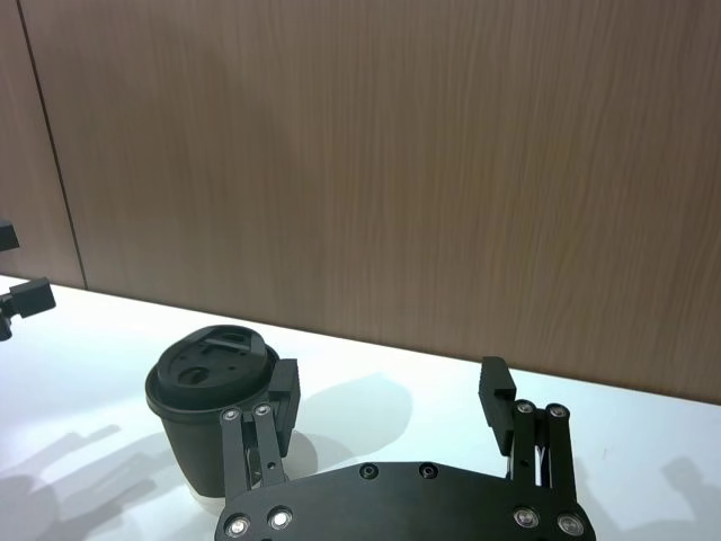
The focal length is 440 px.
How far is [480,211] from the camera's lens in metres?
0.43

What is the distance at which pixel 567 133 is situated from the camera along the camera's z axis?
1.245 ft

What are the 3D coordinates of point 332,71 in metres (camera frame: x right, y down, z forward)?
(-0.029, -0.191, 0.423)

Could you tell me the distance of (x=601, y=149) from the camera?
37.6 centimetres

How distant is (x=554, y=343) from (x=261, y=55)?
1.367ft

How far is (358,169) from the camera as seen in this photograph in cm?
45.2

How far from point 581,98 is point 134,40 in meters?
0.46

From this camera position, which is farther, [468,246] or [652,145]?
[468,246]

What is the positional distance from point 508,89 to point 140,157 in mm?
428

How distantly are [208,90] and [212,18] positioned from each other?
7.0 cm

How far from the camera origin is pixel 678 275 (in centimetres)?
39.3

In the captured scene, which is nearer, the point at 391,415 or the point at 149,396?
the point at 149,396

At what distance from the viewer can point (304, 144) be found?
46.1 cm

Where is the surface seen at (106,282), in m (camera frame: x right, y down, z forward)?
(-0.374, 0.017, 0.642)

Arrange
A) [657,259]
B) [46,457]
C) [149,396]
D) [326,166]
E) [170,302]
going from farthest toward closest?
[170,302], [326,166], [657,259], [46,457], [149,396]

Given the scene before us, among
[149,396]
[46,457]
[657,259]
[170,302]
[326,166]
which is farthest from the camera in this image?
[170,302]

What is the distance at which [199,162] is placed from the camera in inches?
20.16

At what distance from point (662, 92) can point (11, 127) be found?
752 mm

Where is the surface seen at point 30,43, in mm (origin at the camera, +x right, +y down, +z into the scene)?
(-400, -274, 529)

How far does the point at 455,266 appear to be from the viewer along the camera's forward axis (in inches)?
18.03

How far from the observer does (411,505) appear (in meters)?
0.10

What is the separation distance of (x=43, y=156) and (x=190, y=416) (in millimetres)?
524
